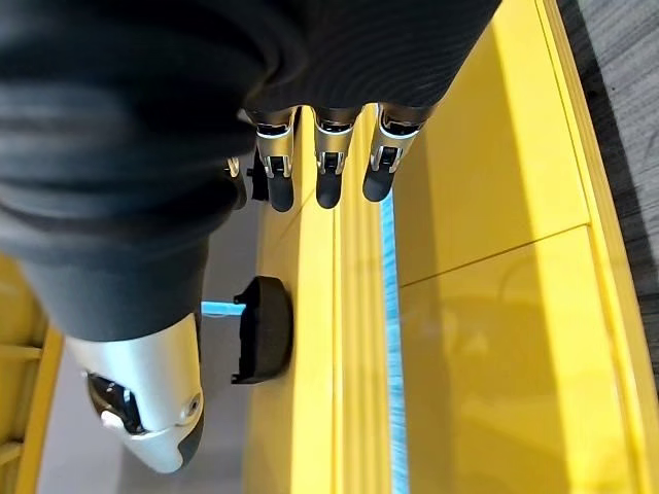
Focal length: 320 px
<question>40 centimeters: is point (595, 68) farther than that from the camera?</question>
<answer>yes</answer>
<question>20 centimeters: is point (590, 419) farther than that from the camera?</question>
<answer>yes</answer>
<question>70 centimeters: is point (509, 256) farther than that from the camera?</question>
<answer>no</answer>
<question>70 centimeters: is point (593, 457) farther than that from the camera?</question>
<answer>no</answer>
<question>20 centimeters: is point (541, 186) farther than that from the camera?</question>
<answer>yes</answer>
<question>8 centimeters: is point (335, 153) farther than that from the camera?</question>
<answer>yes</answer>
